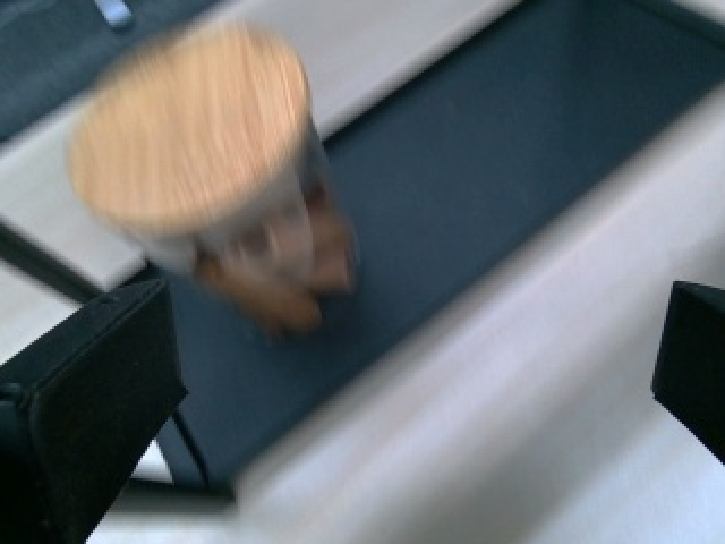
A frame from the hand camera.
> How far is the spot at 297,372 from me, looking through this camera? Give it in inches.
7.4 inches
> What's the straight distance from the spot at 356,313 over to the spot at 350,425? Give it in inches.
1.7 inches
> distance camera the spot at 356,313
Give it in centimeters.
19.3 centimeters
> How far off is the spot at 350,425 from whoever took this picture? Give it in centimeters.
19.1 centimeters
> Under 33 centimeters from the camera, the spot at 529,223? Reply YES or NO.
YES
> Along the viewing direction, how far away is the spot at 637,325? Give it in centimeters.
18.6 centimeters
